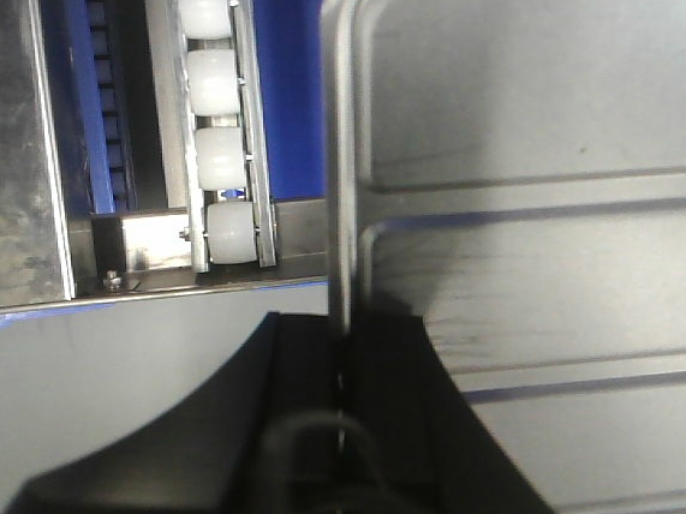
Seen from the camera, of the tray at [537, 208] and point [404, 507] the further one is the tray at [537, 208].
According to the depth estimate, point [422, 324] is 110 mm from the camera.
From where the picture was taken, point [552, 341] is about 132 mm away.
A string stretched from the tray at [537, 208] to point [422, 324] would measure 34 mm.
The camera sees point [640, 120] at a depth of 118 mm.
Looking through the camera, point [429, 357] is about 99 mm away.
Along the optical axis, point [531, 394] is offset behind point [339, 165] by 26 mm.
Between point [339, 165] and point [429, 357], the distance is 39 mm.
